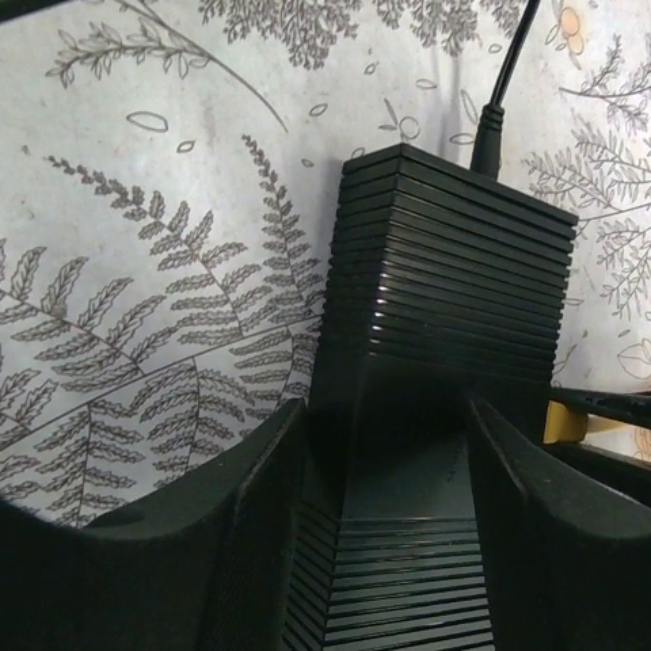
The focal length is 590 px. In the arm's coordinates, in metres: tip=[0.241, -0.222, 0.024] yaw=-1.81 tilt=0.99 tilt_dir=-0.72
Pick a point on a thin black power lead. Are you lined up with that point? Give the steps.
Thin black power lead: pixel (486, 149)
Spot straight below the gripper: (390, 404)
Error right in the picture ≈ 0.035 m
Error up in the picture ≈ 0.071 m
Picture right, in the arm's axes = (cos(yaw), sin(yaw)) = (cos(-1.81), sin(-1.81)) = (-0.237, -0.972)
Picture up, in the arm's axes = (-sin(yaw), cos(yaw)) = (0.972, -0.237)
Move = error right × picture right + error up × picture up = 0.035 × (-0.237, -0.972) + 0.071 × (0.972, -0.237) = (0.061, -0.051) m
New position = tip + move = (0.241, -0.222) + (0.061, -0.051) = (0.302, -0.273) m
Distance to move = √(0.061² + (-0.051)²) = 0.080 m
Lined up (within 0.02 m)? 0.080 ≥ 0.02, so no
